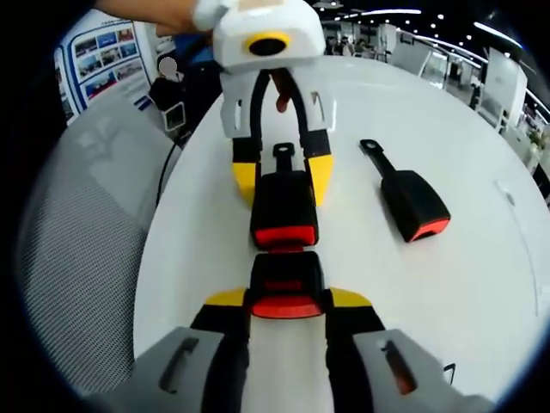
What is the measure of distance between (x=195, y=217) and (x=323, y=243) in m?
0.134

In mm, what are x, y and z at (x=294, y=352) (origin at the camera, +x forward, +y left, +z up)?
(98, -9, -98)

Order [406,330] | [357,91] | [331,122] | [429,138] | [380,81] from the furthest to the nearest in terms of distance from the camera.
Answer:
[380,81] → [357,91] → [429,138] → [331,122] → [406,330]

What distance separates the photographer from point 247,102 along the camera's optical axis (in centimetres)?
13.3

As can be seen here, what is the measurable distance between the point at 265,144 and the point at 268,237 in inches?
6.35

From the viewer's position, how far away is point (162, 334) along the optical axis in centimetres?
10.7

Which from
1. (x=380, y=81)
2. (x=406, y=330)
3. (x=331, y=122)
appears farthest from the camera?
(x=380, y=81)

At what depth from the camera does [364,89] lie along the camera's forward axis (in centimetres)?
38.4

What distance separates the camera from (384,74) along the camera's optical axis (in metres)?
0.577

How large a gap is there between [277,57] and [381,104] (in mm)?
347

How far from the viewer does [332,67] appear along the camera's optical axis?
24.46 inches

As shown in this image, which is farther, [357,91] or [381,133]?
[357,91]

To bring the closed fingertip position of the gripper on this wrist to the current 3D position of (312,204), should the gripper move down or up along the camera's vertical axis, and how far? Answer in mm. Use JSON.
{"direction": "up", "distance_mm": 67}

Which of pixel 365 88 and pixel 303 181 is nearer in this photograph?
pixel 303 181

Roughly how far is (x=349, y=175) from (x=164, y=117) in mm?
1912

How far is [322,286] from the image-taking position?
0.372 ft

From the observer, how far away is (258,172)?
16.2cm

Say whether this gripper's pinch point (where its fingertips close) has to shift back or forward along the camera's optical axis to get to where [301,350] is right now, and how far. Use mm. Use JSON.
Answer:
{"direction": "back", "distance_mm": 27}

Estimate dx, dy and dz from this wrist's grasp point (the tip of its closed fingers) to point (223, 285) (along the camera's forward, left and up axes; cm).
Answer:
(0.9, 5.1, 0.1)

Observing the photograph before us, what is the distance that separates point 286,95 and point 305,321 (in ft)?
0.634

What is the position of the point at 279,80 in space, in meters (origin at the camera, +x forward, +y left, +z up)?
(0.140, 0.002, 0.123)

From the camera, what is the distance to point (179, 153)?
279 mm

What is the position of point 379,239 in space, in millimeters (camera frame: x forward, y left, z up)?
(141, -85, -25)

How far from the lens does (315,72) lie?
0.386 ft

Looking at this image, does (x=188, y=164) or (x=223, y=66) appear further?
(x=188, y=164)

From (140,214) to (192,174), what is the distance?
0.097 metres

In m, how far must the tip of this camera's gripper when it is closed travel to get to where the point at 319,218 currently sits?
0.072
